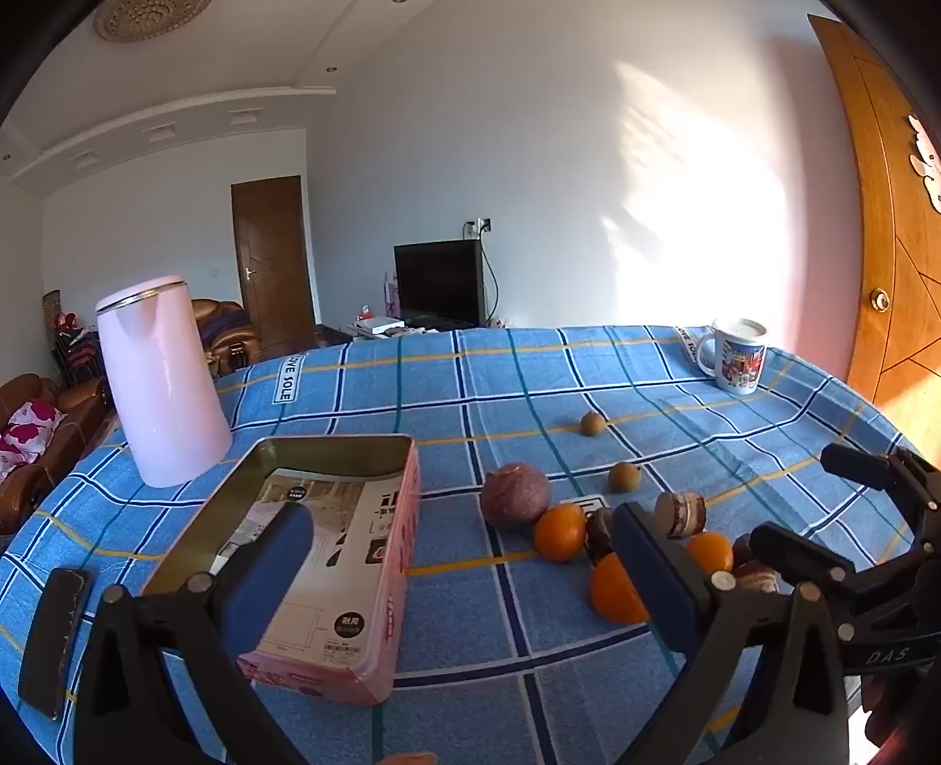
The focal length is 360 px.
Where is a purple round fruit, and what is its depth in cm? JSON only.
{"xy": [514, 495], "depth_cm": 22.1}
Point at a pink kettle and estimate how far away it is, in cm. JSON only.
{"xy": [177, 434], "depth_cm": 29.2}
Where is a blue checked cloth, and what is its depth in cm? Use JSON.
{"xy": [511, 670], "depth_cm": 14.6}
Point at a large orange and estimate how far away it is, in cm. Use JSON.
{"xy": [616, 598], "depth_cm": 15.5}
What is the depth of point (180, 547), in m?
0.169
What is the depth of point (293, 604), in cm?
18.4
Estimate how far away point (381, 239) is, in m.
2.520
